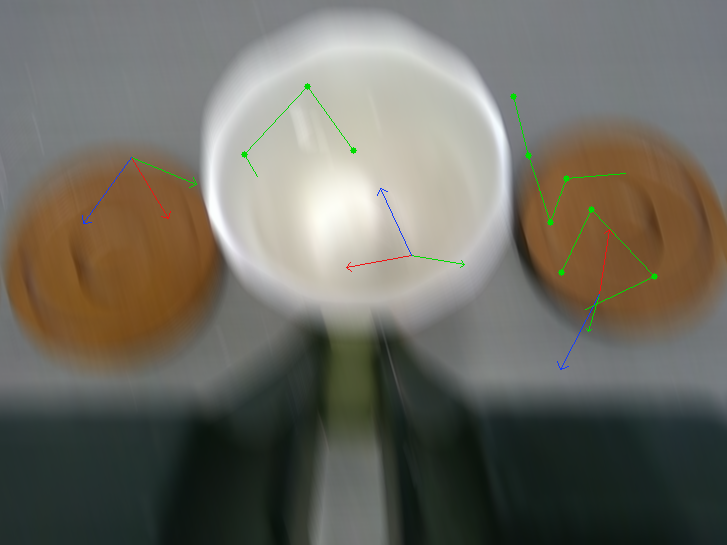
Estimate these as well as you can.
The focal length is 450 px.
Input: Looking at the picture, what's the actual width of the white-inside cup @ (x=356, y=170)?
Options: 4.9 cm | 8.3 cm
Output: 8.3 cm
